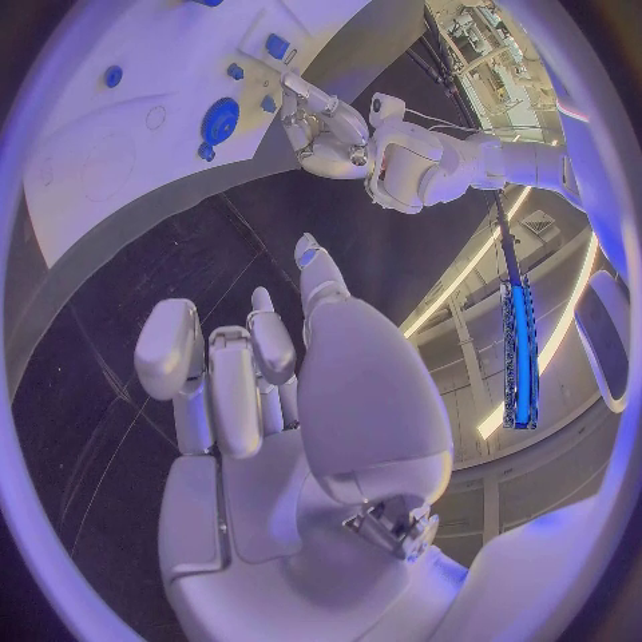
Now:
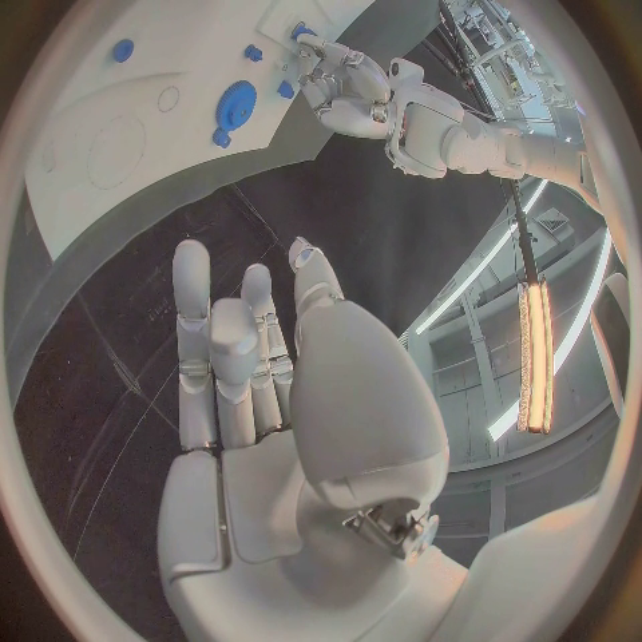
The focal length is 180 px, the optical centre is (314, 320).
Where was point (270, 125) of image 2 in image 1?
[254, 137]
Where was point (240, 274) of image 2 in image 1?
[227, 282]
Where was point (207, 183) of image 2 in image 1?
[194, 194]
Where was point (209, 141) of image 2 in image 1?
[195, 154]
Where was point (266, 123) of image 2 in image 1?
[250, 136]
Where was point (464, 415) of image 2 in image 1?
[455, 415]
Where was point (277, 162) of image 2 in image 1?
[262, 172]
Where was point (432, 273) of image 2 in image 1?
[418, 277]
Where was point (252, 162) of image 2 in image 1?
[237, 173]
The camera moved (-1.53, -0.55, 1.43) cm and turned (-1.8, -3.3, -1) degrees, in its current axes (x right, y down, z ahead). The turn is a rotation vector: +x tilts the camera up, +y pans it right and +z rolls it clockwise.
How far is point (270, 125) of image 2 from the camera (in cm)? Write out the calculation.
In image 1: (254, 137)
Lens distortion: too large to triangulate
Depth by eye ≈ 25.7 cm
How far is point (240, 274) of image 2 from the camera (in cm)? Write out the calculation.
In image 1: (227, 282)
Lens distortion: too large to triangulate
Depth by eye ≈ 74.2 cm
